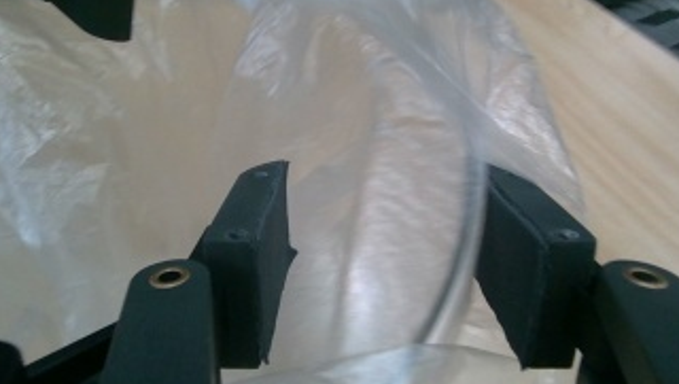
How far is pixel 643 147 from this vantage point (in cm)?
29.5

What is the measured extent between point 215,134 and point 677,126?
0.308 m

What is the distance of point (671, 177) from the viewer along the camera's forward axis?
0.925ft

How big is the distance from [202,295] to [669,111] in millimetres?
357

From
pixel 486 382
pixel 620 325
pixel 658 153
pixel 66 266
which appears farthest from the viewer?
pixel 658 153

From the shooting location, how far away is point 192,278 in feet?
0.221

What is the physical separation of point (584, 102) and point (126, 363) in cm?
34.1

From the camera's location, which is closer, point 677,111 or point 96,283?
point 96,283

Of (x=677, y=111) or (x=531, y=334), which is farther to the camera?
(x=677, y=111)

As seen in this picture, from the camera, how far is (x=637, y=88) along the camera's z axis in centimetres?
32.6

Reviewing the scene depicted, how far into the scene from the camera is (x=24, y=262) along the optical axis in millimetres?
257

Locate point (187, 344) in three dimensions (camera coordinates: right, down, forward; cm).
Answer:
(-1.8, 1.8, 5.6)

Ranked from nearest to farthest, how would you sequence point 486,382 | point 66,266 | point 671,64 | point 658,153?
1. point 486,382
2. point 66,266
3. point 658,153
4. point 671,64

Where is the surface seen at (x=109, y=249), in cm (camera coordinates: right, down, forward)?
(-12.8, 3.2, 25.8)

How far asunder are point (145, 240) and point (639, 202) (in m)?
0.288

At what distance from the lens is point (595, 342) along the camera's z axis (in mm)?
68

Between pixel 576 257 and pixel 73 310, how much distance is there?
0.825ft

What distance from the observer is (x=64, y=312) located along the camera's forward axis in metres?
0.242

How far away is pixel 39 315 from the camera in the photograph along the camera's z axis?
0.242 m

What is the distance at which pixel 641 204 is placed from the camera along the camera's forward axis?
0.271m

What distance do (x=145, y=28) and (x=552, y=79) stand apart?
1.013 ft

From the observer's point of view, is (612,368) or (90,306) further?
(90,306)

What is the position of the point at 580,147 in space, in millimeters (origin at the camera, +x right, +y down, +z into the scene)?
(156, -29, 295)
